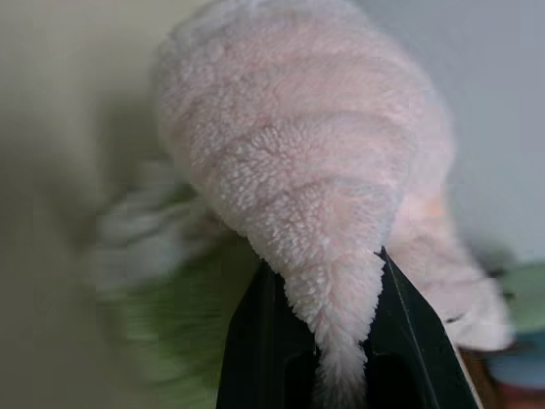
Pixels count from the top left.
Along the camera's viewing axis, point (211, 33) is 78 mm out.
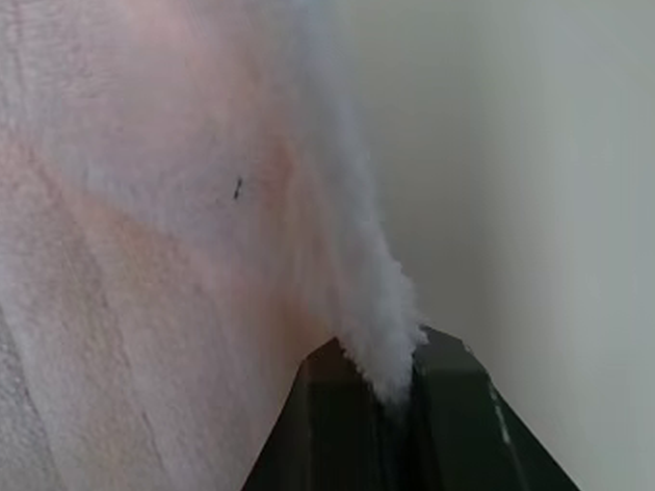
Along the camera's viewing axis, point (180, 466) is 97 mm out.
